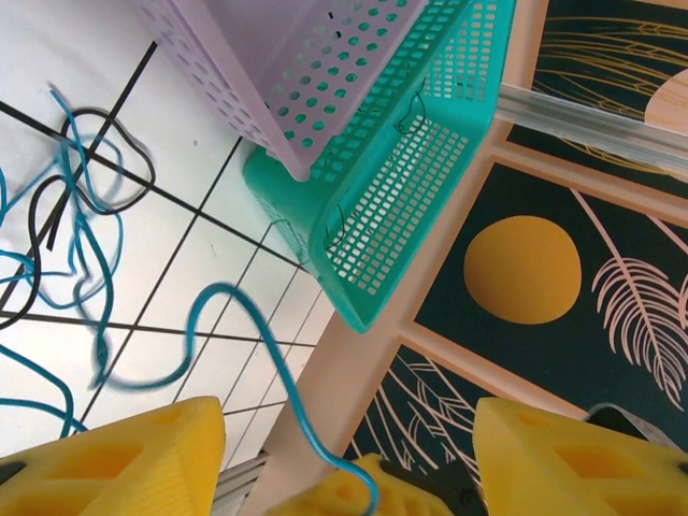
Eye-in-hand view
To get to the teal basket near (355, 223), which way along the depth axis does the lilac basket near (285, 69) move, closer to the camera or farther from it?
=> Farther.
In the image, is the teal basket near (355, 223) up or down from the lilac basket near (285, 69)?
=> Down.
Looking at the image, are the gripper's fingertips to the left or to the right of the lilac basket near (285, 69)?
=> Right.
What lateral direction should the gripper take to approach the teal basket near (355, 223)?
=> Right.
